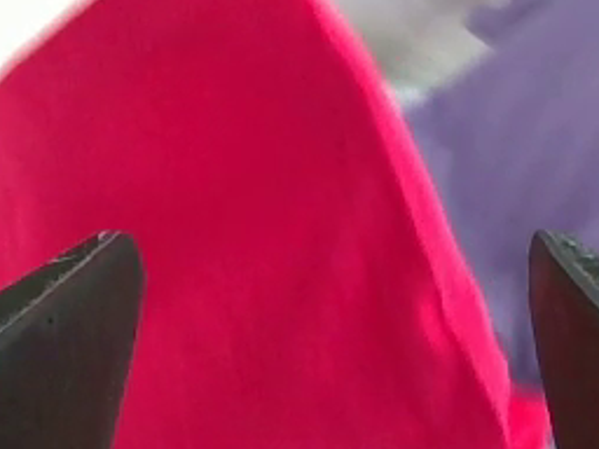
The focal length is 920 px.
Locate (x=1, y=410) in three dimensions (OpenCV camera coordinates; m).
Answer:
(-0.030, 0.019, 0.098)

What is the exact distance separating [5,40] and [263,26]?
43.9cm

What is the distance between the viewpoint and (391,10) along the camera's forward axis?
83.6 centimetres

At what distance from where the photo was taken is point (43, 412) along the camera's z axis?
11.0cm

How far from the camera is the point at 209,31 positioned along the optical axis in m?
0.183

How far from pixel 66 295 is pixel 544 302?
69mm

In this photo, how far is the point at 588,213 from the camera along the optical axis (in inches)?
28.16

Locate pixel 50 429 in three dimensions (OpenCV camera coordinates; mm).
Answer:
(-29, 24, 113)

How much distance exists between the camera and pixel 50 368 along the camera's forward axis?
0.369 feet

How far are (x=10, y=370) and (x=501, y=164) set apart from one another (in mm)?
714

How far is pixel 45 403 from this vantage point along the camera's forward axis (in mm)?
111

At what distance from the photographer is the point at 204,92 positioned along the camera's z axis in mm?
185

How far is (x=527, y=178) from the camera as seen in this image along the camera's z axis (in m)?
0.764

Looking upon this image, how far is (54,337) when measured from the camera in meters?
0.114

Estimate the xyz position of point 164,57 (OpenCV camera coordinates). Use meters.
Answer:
(-0.027, -0.034, 0.187)
